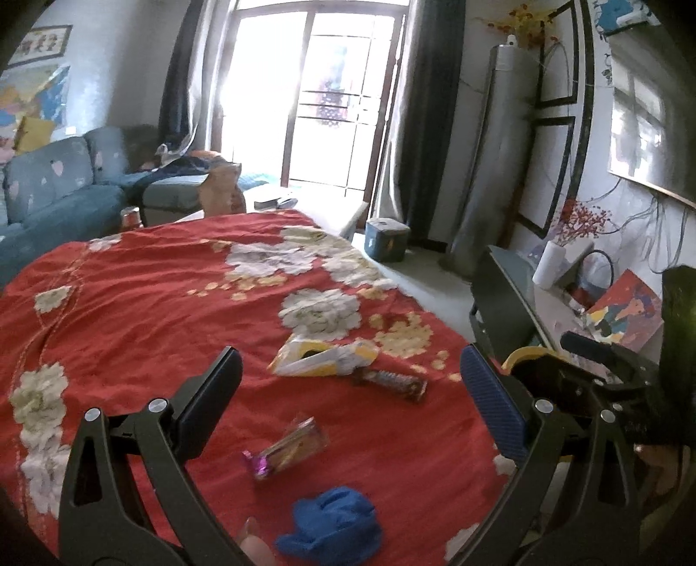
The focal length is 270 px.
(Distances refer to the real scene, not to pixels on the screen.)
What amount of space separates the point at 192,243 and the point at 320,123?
212.1 cm

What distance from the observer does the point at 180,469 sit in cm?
4.1

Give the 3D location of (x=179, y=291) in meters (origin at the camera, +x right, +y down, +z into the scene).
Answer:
(-0.251, 0.021, 0.343)

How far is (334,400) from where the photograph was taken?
0.25 m

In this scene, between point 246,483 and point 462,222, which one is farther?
point 462,222

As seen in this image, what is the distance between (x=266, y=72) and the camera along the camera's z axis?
189.7cm

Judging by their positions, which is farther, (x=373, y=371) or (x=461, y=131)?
(x=461, y=131)

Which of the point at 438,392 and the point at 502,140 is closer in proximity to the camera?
the point at 438,392

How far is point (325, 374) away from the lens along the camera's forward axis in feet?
0.89

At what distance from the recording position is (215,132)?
2153 mm

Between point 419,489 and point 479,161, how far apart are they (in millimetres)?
1890

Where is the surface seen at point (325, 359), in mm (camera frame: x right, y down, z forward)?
(-24, 86, 274)

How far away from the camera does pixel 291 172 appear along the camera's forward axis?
2.38 meters

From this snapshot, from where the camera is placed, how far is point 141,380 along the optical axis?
209mm

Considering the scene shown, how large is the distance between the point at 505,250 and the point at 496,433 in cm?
143.8

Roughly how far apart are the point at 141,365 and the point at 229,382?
234 mm

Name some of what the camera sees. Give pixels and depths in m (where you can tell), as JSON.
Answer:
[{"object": "red flowered cloth", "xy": [152, 314], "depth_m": 0.289}, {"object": "crumpled blue glove", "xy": [335, 527]}, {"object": "yellow-and-white wrapper", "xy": [322, 357], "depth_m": 0.274}, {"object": "dark candy bar wrapper", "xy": [392, 383], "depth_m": 0.264}]

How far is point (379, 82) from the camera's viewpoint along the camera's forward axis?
185.3 centimetres
